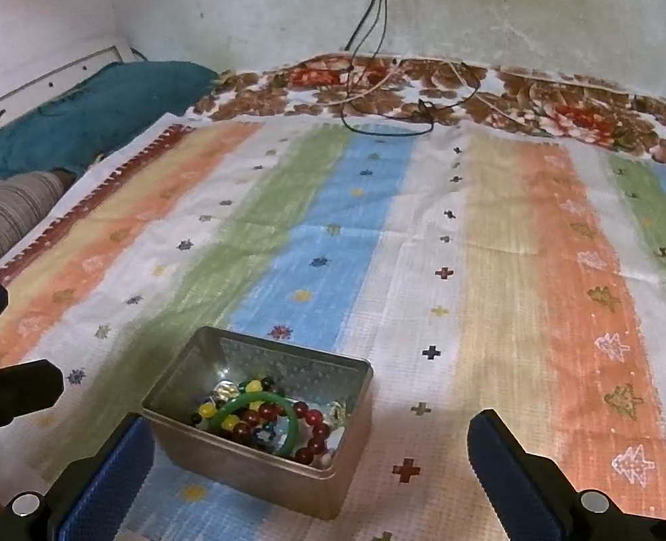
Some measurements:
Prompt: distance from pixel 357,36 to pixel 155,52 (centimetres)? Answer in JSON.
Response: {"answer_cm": 69.7}

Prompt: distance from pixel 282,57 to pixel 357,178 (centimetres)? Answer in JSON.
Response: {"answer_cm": 70.2}

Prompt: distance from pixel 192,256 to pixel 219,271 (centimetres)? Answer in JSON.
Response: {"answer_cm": 5.9}

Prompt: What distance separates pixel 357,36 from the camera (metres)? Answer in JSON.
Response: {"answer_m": 1.006}

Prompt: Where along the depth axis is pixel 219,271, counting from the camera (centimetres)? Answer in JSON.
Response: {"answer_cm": 47.5}

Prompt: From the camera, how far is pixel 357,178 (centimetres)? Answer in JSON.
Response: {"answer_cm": 63.2}

